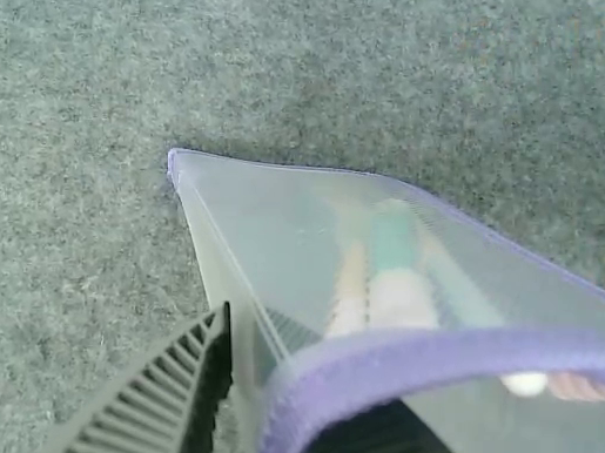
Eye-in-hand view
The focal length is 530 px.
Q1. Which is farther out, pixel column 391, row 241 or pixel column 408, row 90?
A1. pixel column 408, row 90

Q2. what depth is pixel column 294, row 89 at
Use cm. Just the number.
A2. 29.7

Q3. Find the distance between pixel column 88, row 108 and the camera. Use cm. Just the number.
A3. 26.9

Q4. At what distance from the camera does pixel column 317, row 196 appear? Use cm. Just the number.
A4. 26.4

